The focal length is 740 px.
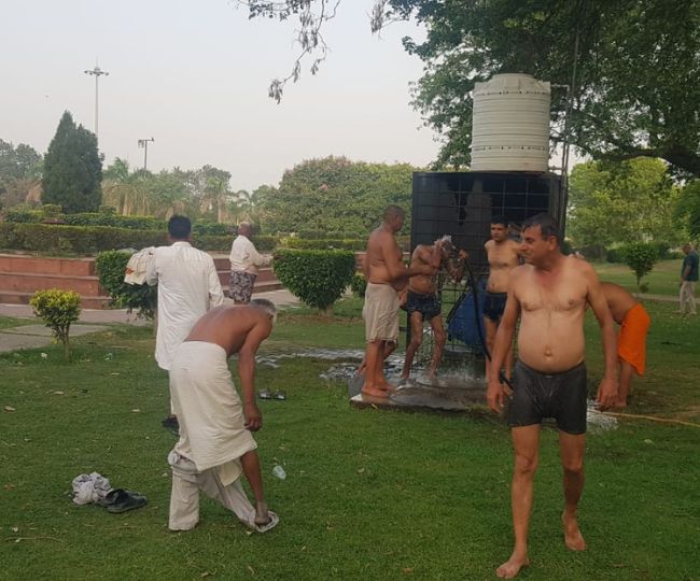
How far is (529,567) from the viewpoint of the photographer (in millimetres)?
3641

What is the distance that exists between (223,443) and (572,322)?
6.08 ft

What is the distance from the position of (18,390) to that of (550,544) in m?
5.28

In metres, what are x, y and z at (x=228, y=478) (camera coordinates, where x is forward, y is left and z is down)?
(3.89, 0.63, 0.98)

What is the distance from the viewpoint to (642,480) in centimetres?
496

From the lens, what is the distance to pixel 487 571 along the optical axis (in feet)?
11.8

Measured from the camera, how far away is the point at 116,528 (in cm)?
398

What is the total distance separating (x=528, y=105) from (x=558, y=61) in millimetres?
3012

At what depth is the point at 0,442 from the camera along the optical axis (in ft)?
17.7

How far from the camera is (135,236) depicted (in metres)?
19.2

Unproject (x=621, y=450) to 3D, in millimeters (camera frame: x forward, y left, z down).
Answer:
(5664, -2074, 1220)

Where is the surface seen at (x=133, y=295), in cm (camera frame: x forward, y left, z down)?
(1094, 320, 7)

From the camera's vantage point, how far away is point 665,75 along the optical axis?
1127cm

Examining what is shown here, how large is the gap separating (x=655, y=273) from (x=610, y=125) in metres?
22.9

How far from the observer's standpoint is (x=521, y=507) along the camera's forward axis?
3.61m

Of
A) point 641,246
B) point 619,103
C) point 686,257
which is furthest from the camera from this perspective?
point 641,246

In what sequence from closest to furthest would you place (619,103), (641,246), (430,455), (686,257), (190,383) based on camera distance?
(190,383)
(430,455)
(619,103)
(686,257)
(641,246)

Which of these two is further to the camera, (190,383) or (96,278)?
(96,278)

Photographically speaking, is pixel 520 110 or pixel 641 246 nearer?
pixel 520 110

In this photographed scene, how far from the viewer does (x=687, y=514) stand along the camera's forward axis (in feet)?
14.5

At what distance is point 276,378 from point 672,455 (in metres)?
4.13

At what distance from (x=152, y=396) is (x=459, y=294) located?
3676 millimetres
